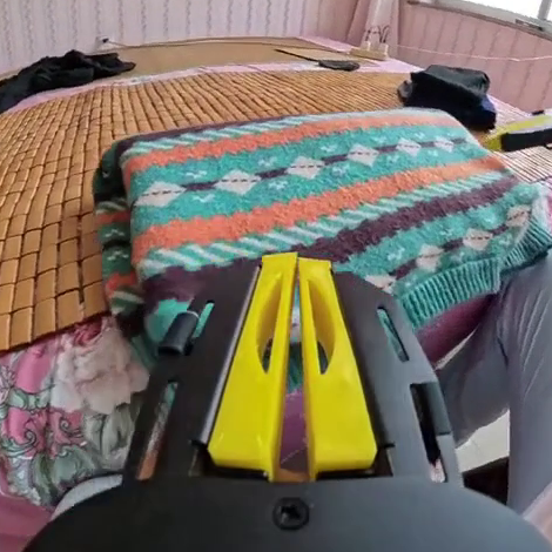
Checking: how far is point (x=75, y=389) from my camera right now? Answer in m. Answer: about 0.252 m
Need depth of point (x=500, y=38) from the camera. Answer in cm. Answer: about 144.3 cm
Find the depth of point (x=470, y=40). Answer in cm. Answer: about 163.1 cm
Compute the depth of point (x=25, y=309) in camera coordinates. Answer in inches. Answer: about 11.5 in
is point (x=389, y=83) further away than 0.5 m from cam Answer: yep
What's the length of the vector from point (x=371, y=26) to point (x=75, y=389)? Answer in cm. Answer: about 278.3 cm
